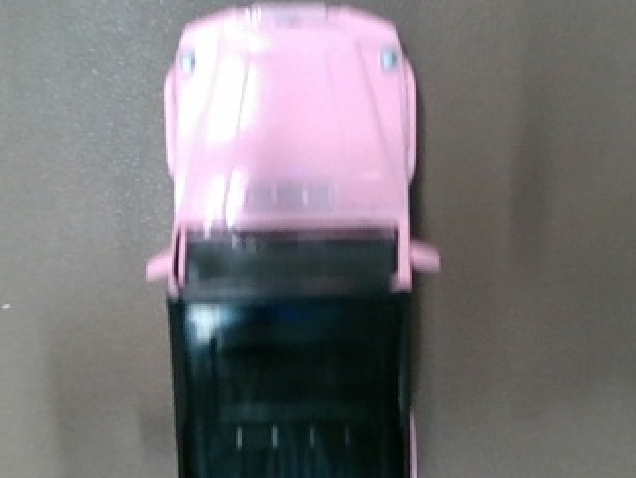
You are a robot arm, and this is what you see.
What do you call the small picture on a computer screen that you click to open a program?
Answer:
An icon
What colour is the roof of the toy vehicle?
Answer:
Black
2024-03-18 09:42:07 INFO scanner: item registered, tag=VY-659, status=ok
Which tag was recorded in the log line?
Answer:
The recorded tag is VY-659.
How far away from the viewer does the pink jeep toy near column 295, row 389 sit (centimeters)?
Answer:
14.9 cm
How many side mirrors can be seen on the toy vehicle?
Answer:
There are two side mirrors.
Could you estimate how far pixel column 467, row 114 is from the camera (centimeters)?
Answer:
17.2 cm
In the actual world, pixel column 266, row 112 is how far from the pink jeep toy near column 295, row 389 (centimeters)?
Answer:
5.5 cm
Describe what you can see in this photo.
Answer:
A toy vehicle is seen from above, resting on a plain, dull surface. Its front points towards the top of the photo, and its back end is cut off by the bottom edge. The picture is a little blurry, with bright reflections on the vehicle.
